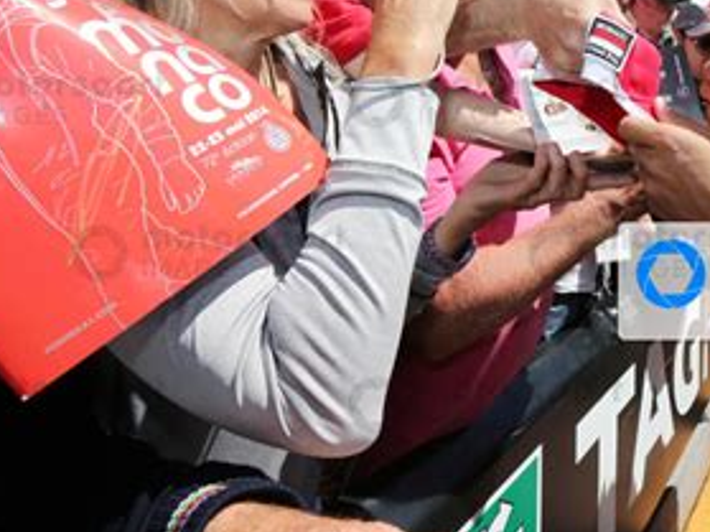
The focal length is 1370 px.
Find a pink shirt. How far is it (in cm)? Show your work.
Location: (477, 362)
Edges: (431, 439), (512, 57)
Span in the image = √((512 − 431)² + (439 − 57)²) = 390 px
Physical span ≈ 40.8 cm
Distance from the camera = focal length × physical span ÷ span in the image = 1370 × 40.8 ÷ 390 = 143.3 cm
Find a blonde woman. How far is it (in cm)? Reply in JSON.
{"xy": [248, 1], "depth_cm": 121.4}
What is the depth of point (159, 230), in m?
0.938
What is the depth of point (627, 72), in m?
1.316
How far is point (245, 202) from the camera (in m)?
0.977
